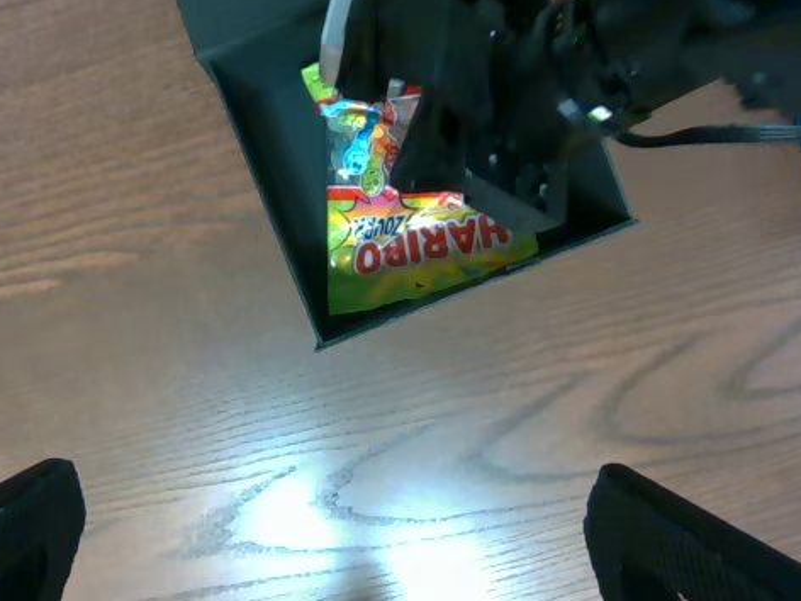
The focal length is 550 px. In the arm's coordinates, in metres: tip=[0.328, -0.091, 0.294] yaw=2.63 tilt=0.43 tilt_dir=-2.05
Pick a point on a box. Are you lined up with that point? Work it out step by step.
Box: pixel (252, 26)
Where the gripper would land: (334, 336)
Gap right in the image ≈ -0.049 m
Gap up in the image ≈ 0.180 m
Image right, in the arm's axes = (cos(yaw), sin(yaw)) = (cos(2.63), sin(2.63)) = (-0.872, 0.490)
Image up, in the arm's axes = (-sin(yaw), cos(yaw)) = (-0.490, -0.872)
Move = gap right * image right + gap up * image up = -0.049 * (-0.872, 0.490) + 0.180 * (-0.490, -0.872) = (-0.045, -0.181) m
New position = tip + move = (0.328, -0.091) + (-0.045, -0.181) = (0.283, -0.272) m
Length of the move = sqrt((-0.045)^2 + (-0.181)^2) = 0.187 m
Lined up (within 0.02 m)? 0.187 >= 0.02, so no
